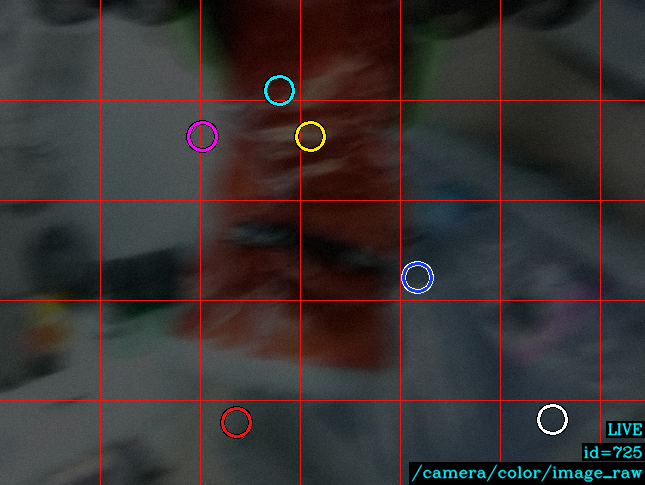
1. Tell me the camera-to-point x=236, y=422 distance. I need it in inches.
16.1 inches.
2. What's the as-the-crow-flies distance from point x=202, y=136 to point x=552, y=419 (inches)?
20.4 inches.
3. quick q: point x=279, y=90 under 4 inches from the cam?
No.
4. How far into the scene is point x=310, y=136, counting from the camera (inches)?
4.8 inches.
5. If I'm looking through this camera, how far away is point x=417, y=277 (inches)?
15.2 inches.
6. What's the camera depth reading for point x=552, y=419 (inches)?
13.6 inches.
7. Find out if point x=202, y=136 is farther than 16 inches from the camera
Yes.
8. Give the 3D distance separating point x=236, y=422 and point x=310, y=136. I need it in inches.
13.1 inches.
